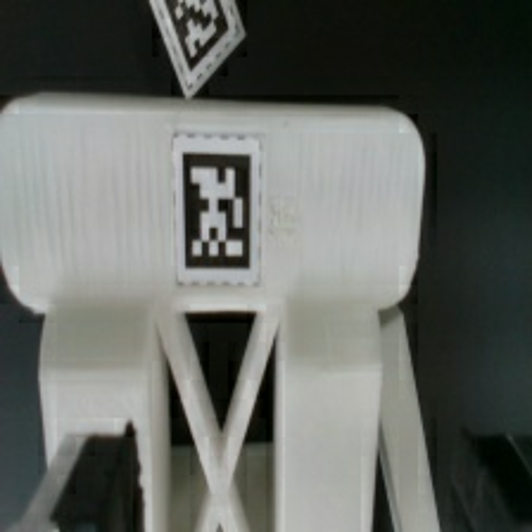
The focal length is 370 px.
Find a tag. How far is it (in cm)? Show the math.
Position in the image: (198, 36)
Edges: (167, 49), (241, 23)
Span in the image = sqrt((241 - 167)^2 + (49 - 23)^2) = 78 px
Actual span: about 3.2 cm
Distance = focal length * actual span / span in the image = 370 * 3.2 / 78 = 15.2 cm
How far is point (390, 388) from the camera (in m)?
0.20
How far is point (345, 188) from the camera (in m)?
0.12
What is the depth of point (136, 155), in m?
0.11
